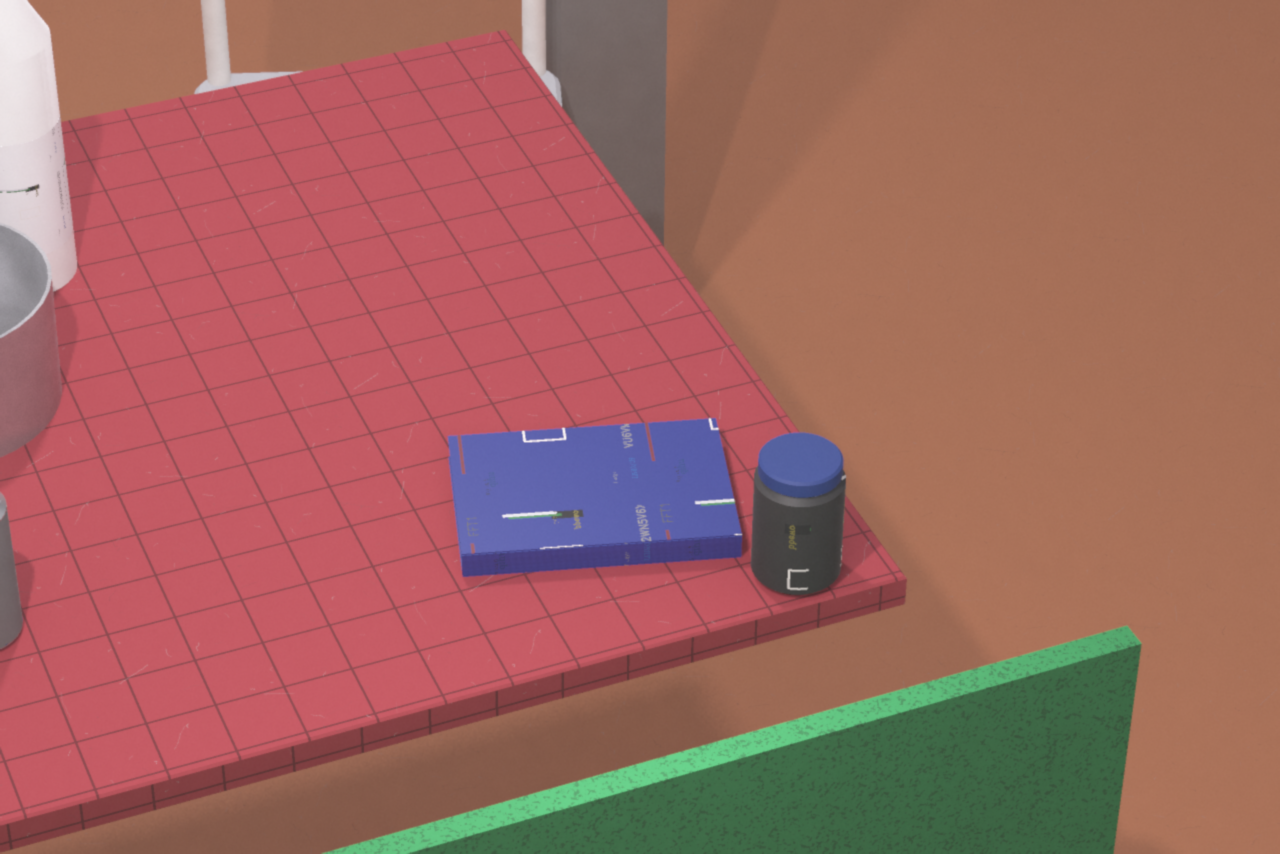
<question>What depth would a depth sensor at the camera report for the book at <592, 497>? Use metres.</question>
<answer>about 2.6 m</answer>
<question>Estimate how far from the lens the surface at <644, 474> is. Use metres.</question>
<answer>about 2.6 m</answer>
<question>What's the straight distance from the book at <592, 497> over to the surface at <891, 706>? Use metres.</question>
<answer>about 0.5 m</answer>
